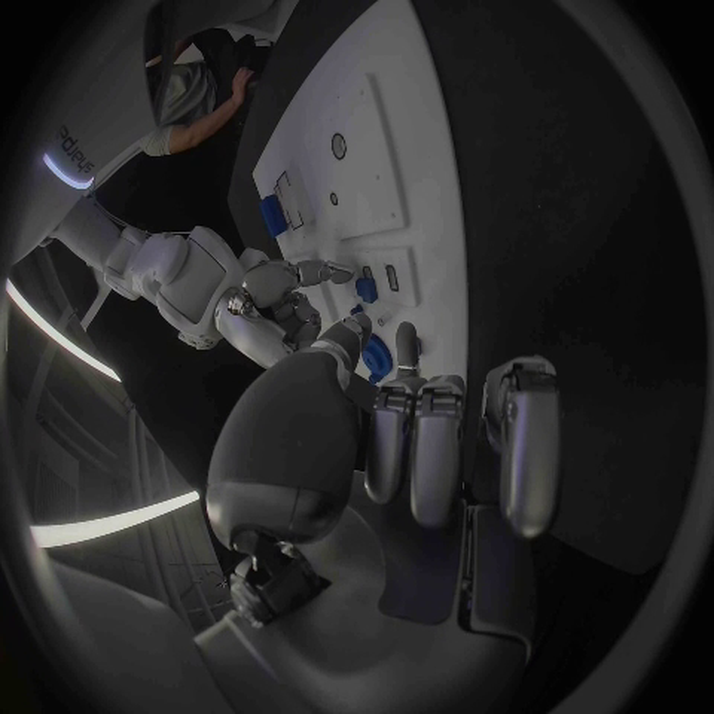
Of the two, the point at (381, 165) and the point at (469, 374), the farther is the point at (469, 374).
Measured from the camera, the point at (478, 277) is 5.6 inches away.
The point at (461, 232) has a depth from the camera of 5.1 inches.
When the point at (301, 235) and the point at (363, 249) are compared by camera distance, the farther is the point at (301, 235).
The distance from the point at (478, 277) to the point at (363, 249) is 5.0 inches.
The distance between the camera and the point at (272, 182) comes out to 10.9 inches.
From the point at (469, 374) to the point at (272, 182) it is 15.0 inches.
